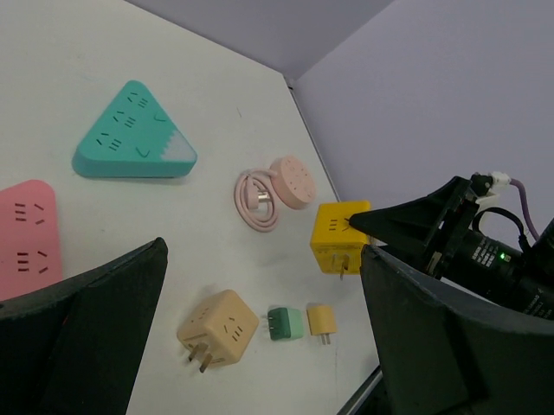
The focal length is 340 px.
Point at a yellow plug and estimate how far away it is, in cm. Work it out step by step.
Pixel: (338, 244)
Endpoints: (337, 273), (341, 202)
Size in pixels = sqrt((341 - 337)^2 + (273 - 202)^2) = 71 px
Actual size: about 7.8 cm
Depth = focal length * actual size / size in pixels = 340 * 7.8 / 71 = 37.4 cm
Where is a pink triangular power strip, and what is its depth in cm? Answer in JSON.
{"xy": [29, 235], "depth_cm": 26.8}
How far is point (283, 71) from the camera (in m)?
0.866
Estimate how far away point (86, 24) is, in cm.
44.7
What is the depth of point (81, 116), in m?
0.386
